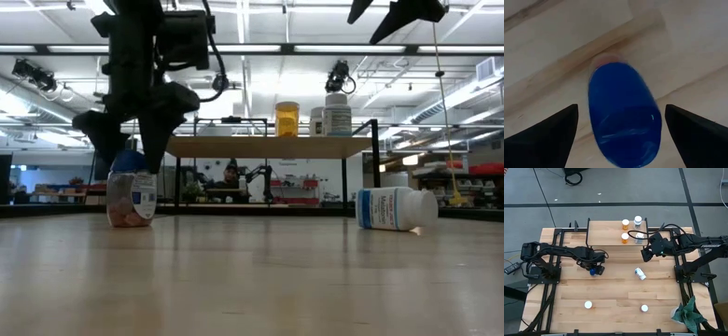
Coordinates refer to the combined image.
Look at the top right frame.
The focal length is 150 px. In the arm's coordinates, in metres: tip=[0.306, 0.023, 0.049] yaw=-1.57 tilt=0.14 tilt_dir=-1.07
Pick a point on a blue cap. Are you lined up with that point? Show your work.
Blue cap: pixel (622, 116)
Going straight down, the gripper lands at: (623, 111)
Error right in the picture ≈ -0.008 m
Error up in the picture ≈ 0.013 m (as if seen from straight overhead; perspective puts the point's pixel below the landing spot)
Picture right, in the arm's axes = (cos(yaw), sin(yaw)) = (cos(-1.57), sin(-1.57)) = (0.001, -1.000)
Picture up, in the arm's axes = (-sin(yaw), cos(yaw)) = (1.000, 0.001)
Move = error right × picture right + error up × picture up = -0.008 × (0.001, -1.000) + 0.013 × (1.000, 0.001) = (0.013, 0.008) m
New position = tip + move = (0.306, 0.023) + (0.013, 0.008) = (0.319, 0.031) m
Distance to move = √(0.013² + 0.008²) = 0.015 m
Lined up (within 0.02 m)? 0.015 < 0.02, so yes
